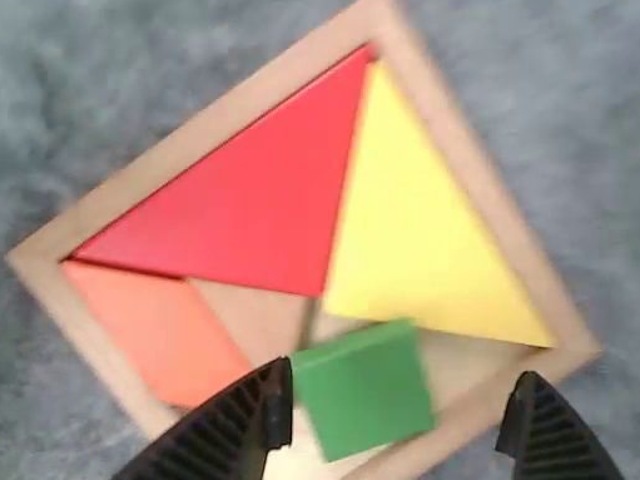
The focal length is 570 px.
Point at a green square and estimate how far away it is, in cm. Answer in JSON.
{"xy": [360, 382], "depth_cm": 16.4}
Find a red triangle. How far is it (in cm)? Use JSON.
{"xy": [248, 217], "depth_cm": 15.6}
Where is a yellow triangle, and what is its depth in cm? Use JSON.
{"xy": [418, 257], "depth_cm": 16.1}
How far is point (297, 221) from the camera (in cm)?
15.7
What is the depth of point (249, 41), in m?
0.158
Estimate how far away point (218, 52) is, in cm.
15.8
